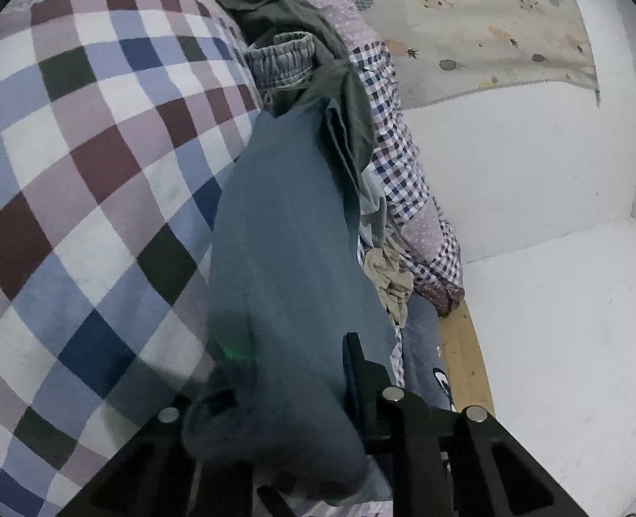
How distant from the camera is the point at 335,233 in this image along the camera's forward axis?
1.031 ft

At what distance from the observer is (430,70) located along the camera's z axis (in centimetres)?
100.8

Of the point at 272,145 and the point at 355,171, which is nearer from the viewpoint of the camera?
the point at 272,145

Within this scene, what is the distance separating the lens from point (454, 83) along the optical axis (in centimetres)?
102.3

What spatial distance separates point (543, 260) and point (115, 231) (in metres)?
2.056

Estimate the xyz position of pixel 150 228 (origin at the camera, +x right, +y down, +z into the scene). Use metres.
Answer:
(-0.067, -0.013, 0.095)

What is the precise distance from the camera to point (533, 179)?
1235mm

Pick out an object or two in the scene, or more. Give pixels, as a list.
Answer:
- teal garment (289,238)
- checked blanket (80,193)

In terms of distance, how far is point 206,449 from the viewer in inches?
2.25

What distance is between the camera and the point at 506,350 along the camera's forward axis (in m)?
1.115

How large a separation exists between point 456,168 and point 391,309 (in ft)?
3.604

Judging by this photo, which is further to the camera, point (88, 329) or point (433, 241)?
point (433, 241)

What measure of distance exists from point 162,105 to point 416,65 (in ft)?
4.419

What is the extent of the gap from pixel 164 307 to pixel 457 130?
149.6cm

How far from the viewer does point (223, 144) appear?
151 mm

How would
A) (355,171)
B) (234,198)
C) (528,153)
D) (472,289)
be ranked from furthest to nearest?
1. (472,289)
2. (528,153)
3. (355,171)
4. (234,198)

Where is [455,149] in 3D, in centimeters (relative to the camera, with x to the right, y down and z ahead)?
(72.0, -58.3, 123.9)

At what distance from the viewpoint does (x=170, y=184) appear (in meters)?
0.108
